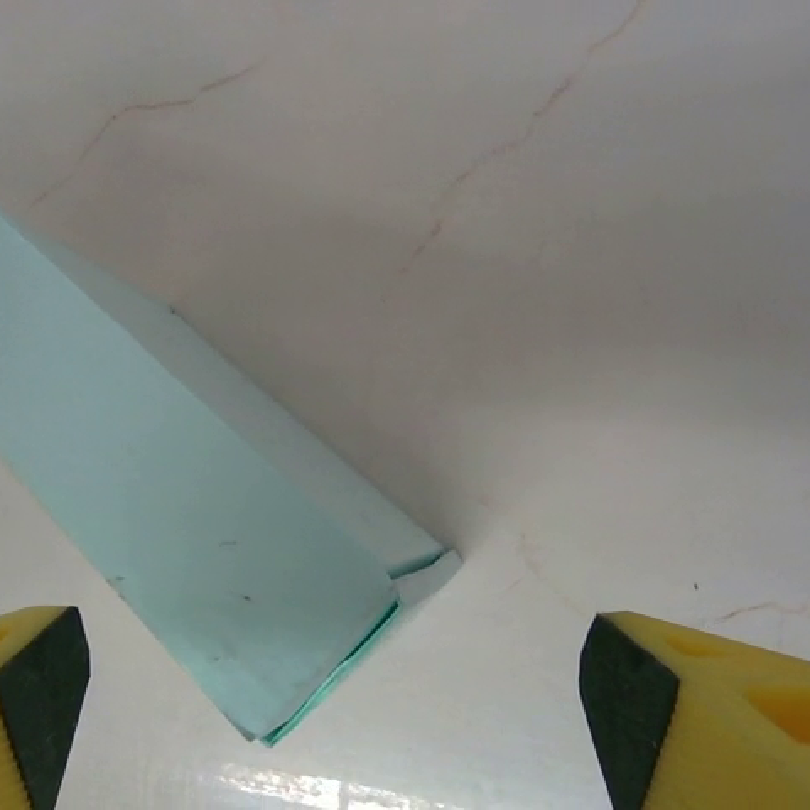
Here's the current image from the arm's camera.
**Fill the blank with right or left so the sentence is correct for the camera view: 'The gripper is not to the ___ of the thin brown crack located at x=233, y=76.'**
left

**Suppose the picture is rotated 180 degrees. Which side of the gripper would the thin brown crack then be on, left or right?**
right

